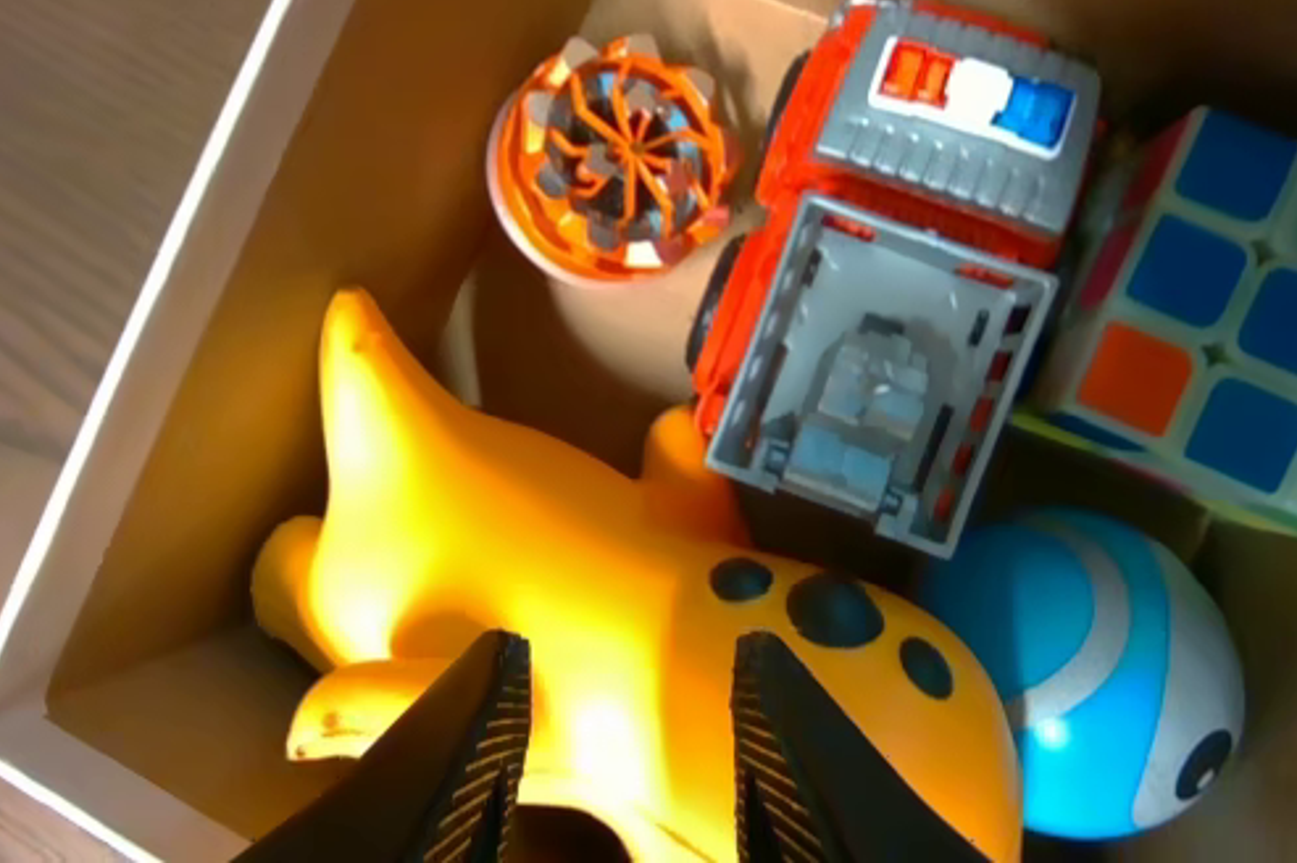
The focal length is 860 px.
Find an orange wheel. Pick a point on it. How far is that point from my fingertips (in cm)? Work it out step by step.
Where the fingertips would meet: at (624, 699), depth ≈ 9.5 cm
Orange wheel: at (614, 159), depth ≈ 17.7 cm
Forward = object depth - fingertip depth = 17.7 - 9.5 = 8.2 cm
Right of the fingertips ≈ -0.2 cm
Down from the fingertips ≈ -8.2 cm
Straight-line distance = √(forward² + right² + down²) = √(8.2² + (-0.2)² + (-8.2)²) = 11.6 cm
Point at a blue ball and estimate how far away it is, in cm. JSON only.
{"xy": [1108, 666], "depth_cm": 13.9}
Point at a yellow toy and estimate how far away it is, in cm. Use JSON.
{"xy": [556, 548], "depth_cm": 13.9}
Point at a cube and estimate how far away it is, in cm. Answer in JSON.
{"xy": [1279, 335], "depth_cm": 13.5}
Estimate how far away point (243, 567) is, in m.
0.168
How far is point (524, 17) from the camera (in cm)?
18.0
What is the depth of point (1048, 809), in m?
0.143
